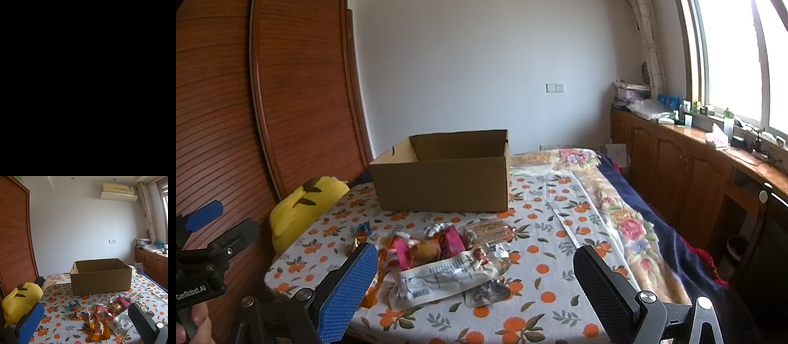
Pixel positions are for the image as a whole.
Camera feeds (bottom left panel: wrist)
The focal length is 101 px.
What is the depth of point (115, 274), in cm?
46.4
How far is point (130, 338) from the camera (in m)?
0.239
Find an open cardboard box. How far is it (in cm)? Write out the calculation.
Position in the image: (100, 281)
Edges: (70, 279), (131, 273)
Size in the image = sqrt((131 - 70)**2 + (279 - 273)**2) = 61 px
Actual size ~ 29.9 cm
Distance from the camera = focal length * actual size / size in the image = 101 * 29.9 / 61 = 49.5 cm
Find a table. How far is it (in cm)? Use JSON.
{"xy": [61, 323], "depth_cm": 32.9}
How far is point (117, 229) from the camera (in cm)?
207.1
